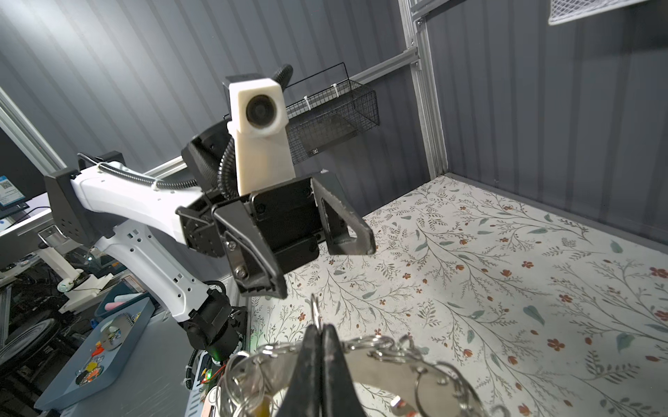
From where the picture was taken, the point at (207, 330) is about 44.6 cm away.
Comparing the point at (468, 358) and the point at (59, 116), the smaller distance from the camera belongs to the point at (468, 358).
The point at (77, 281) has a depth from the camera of 104.4 cm.
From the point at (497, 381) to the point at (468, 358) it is 3.9 cm.
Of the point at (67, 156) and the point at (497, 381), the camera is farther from the point at (67, 156).
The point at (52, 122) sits 56.5 cm from the camera.
